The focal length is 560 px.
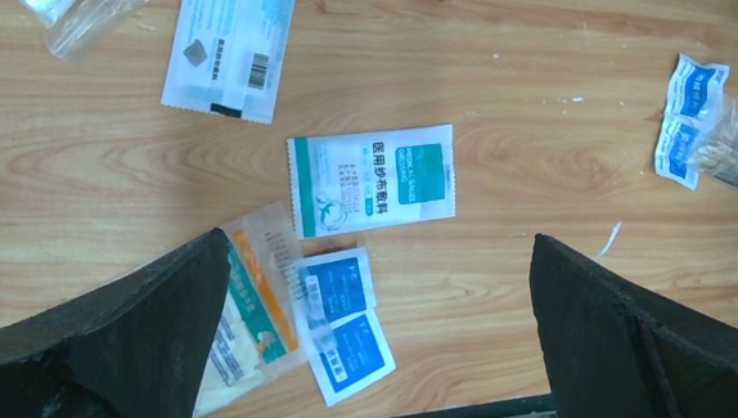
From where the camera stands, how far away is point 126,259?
1.001 feet

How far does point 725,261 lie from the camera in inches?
17.32

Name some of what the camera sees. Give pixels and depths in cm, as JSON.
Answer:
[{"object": "wooden table", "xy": [21, 190], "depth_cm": 28.5}]

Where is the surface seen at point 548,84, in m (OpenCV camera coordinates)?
(0.121, -0.084, 0.368)

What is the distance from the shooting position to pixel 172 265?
0.12 meters

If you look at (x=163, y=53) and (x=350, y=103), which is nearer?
(x=163, y=53)

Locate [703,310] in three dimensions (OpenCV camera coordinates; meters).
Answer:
(0.268, 0.081, 0.440)

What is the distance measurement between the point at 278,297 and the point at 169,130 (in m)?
0.11

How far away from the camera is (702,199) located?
0.42 metres

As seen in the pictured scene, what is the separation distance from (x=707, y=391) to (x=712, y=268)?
1.425 ft

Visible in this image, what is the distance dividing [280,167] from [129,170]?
8.1cm

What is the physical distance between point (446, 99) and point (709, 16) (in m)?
0.23

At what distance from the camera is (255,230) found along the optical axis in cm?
32.1

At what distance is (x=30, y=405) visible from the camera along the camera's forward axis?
0.218 ft

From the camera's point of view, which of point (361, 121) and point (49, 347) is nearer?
point (49, 347)

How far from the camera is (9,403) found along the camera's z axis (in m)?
0.06

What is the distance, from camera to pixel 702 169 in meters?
0.41
